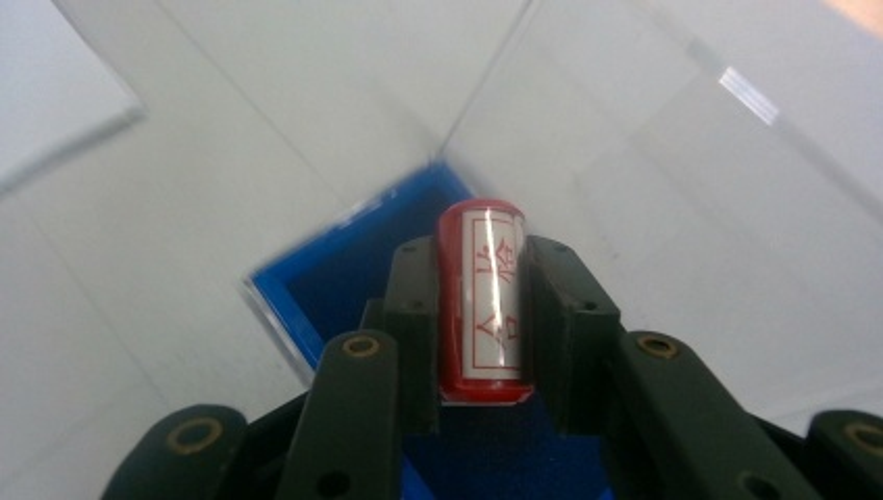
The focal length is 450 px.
* **the white label width across:** 1.1 cm.
* **the white label z-depth:** 9.3 cm.
* **the white label len:** 3.3 cm.
